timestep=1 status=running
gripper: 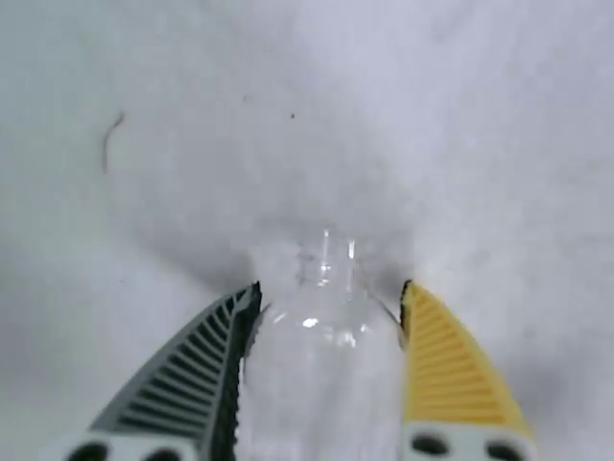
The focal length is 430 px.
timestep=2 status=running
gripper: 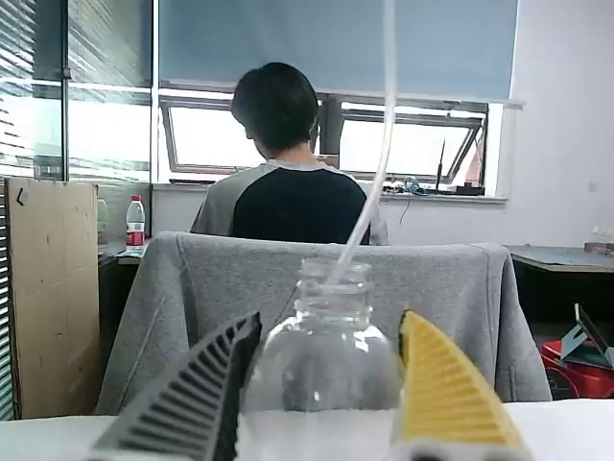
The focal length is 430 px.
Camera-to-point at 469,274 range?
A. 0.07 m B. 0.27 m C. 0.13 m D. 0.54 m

D

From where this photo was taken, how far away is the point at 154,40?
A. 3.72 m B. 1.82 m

B

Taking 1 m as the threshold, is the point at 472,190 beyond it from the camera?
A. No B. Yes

B

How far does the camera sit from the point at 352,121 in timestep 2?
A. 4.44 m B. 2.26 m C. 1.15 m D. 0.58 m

B

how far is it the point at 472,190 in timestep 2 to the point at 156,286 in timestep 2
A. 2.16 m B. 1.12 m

A

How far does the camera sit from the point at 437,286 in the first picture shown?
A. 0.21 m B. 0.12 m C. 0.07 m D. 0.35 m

B

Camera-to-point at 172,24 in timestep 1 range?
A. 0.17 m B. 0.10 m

B

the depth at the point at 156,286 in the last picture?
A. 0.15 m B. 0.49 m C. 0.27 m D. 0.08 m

B

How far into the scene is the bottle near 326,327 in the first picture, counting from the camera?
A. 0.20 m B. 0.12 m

B

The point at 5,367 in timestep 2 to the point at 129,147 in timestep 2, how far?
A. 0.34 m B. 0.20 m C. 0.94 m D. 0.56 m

C

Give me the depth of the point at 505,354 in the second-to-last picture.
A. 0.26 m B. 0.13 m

B

